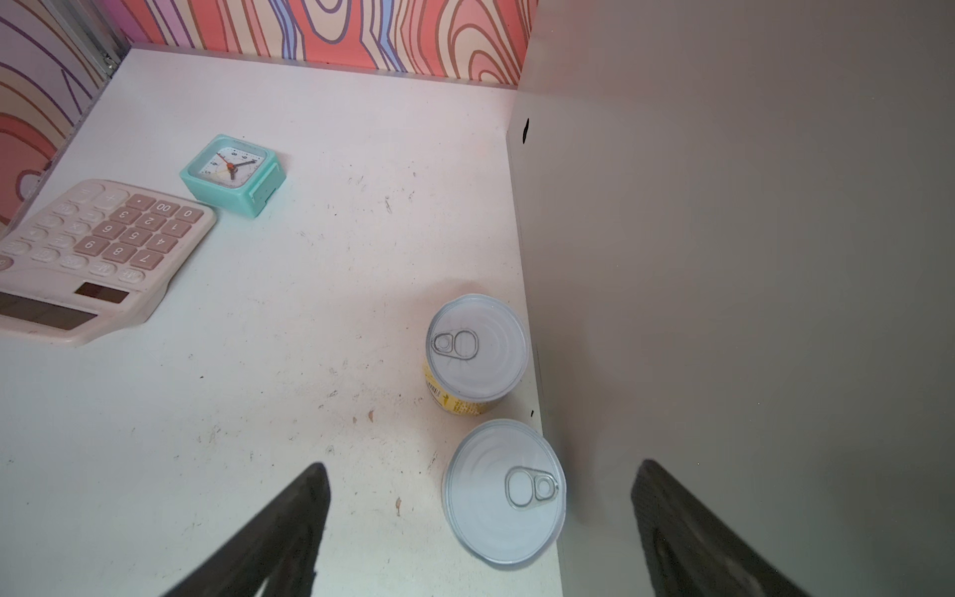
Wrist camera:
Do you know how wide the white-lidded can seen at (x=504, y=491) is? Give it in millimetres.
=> Close to 73mm.
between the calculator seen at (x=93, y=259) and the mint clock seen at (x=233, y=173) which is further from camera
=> I'd go with the mint clock.
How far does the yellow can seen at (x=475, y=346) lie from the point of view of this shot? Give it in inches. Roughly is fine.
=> Approximately 9in.
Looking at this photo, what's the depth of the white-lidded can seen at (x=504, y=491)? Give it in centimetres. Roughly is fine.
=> Its depth is about 20cm.
